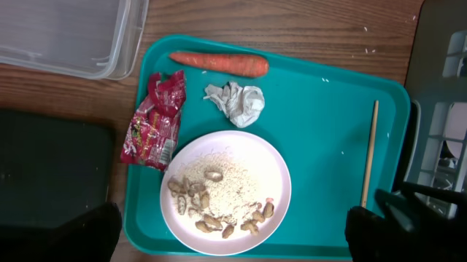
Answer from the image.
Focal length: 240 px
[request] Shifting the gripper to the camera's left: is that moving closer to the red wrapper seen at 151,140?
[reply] Yes
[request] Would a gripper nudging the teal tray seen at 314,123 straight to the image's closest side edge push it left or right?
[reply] Right
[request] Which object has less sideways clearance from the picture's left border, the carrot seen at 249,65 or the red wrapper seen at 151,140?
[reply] The red wrapper
